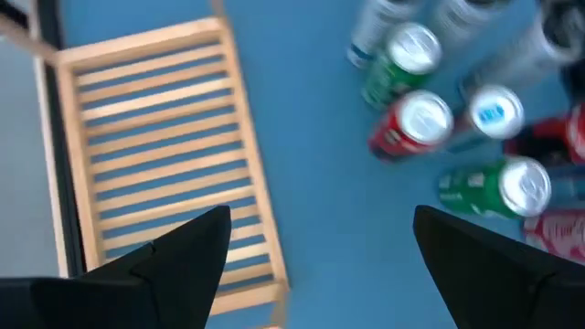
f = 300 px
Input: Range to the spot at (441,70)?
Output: around 0.439 m
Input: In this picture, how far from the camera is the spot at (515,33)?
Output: around 0.447 m
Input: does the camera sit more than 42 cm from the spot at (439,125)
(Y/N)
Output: N
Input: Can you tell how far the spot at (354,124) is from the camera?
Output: around 0.427 m
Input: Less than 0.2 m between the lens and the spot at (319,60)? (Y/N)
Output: N
